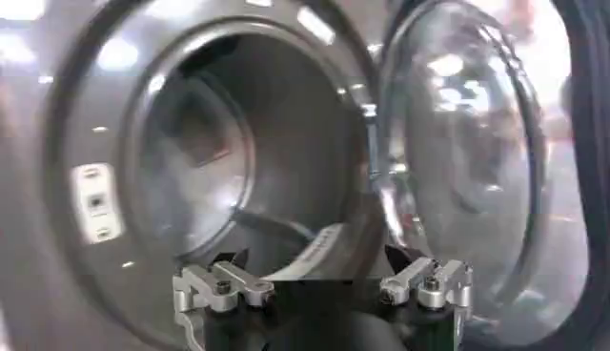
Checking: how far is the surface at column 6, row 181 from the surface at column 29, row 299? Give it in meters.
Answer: Approximately 0.117m.
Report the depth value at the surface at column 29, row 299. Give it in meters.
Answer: Roughly 0.309m from the viewpoint.
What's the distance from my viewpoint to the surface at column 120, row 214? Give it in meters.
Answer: Roughly 0.353m from the viewpoint.
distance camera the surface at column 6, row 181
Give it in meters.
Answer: 0.295m from the camera.
